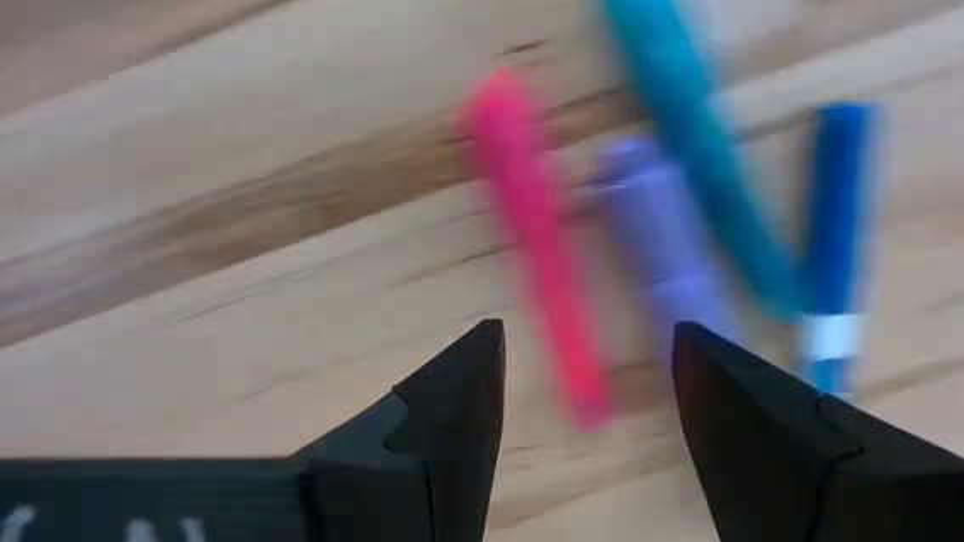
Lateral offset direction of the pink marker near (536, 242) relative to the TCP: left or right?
The answer is left.

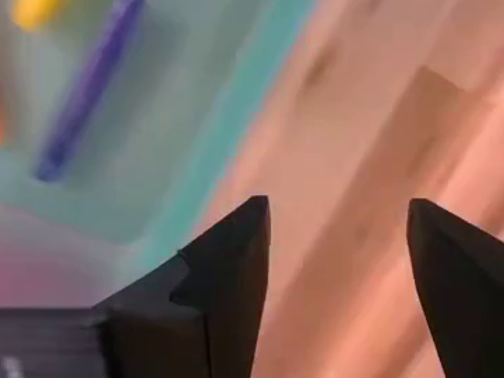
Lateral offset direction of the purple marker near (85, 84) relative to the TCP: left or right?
The answer is left.

